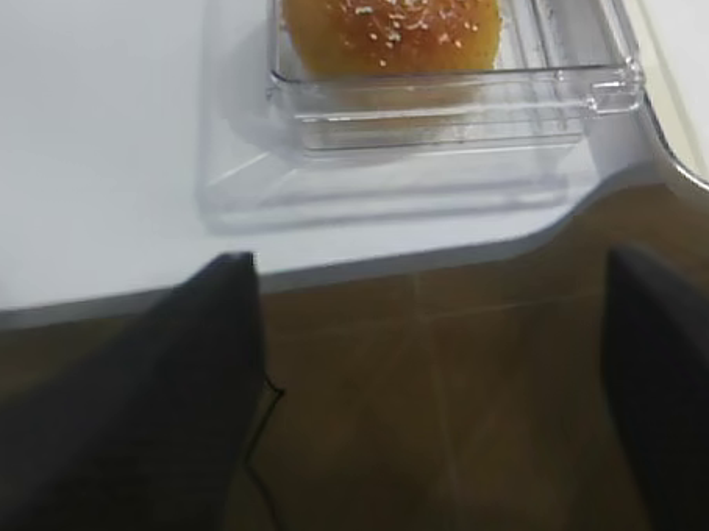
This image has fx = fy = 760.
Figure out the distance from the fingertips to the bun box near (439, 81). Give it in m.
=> It measures 0.155 m.
